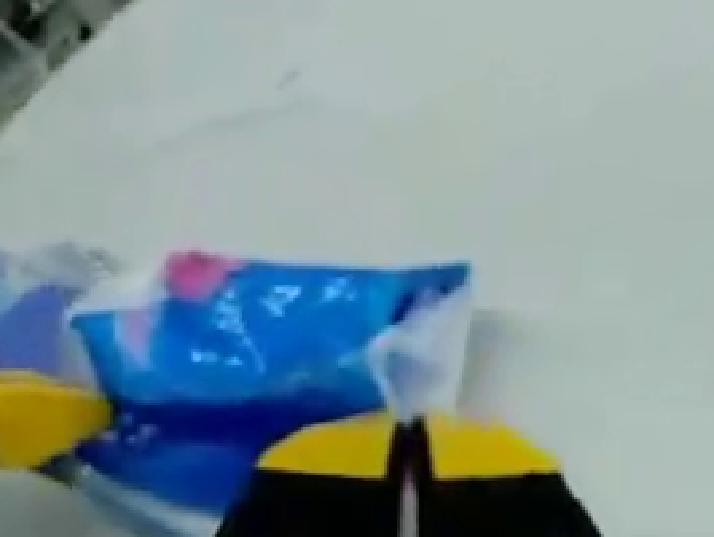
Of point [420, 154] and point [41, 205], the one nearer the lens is point [420, 154].
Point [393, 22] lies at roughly 0.36 m from the camera.
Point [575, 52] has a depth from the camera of 0.25 m.
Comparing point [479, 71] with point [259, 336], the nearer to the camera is point [259, 336].
